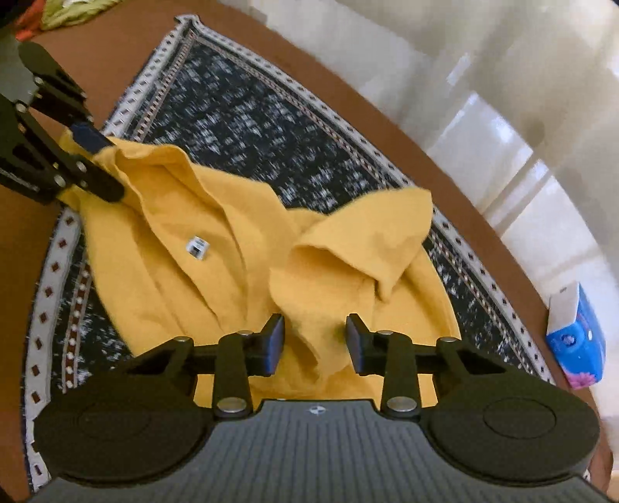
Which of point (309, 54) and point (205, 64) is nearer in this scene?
point (205, 64)

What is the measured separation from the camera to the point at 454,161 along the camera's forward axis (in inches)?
14.32

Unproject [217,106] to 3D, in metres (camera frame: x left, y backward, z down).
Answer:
(0.110, -0.284, -0.167)

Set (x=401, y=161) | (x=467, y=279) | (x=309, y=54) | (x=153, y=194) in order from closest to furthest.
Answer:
(x=153, y=194) < (x=467, y=279) < (x=401, y=161) < (x=309, y=54)

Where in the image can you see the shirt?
(216,255)

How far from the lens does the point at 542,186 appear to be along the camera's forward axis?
0.286 m

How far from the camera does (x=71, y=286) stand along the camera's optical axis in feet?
0.510

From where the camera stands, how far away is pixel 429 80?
32.0 cm

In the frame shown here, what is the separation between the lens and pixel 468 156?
34.5 centimetres

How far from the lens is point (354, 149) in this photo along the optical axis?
30.6 centimetres

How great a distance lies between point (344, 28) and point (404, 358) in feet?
1.549

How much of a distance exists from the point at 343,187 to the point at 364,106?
0.188 meters

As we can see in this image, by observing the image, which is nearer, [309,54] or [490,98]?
[490,98]

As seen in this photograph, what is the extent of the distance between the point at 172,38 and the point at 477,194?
533 millimetres

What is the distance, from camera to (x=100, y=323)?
155mm

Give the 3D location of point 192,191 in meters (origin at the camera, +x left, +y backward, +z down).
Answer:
(0.081, -0.177, -0.042)

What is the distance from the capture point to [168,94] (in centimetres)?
27.2

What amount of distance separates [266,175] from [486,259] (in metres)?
0.277
